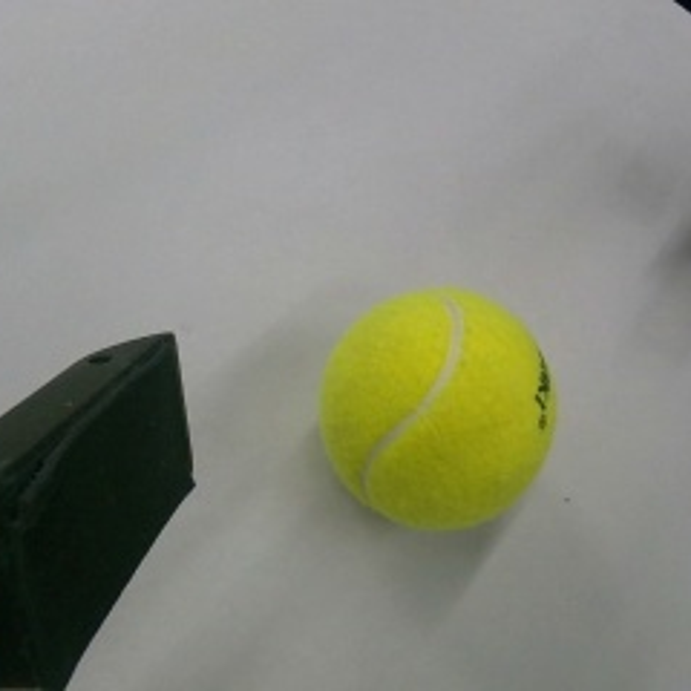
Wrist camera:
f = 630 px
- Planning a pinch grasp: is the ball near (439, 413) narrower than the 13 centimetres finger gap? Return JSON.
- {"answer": true}
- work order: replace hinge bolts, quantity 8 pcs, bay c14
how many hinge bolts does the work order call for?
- 8 pcs
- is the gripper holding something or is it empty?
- it's empty, with nothing in its grip.
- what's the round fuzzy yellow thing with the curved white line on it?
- it's a tennis ball.
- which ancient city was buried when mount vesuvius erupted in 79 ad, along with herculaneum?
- pompeii
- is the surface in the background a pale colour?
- yes, it's a pale whitish grey.
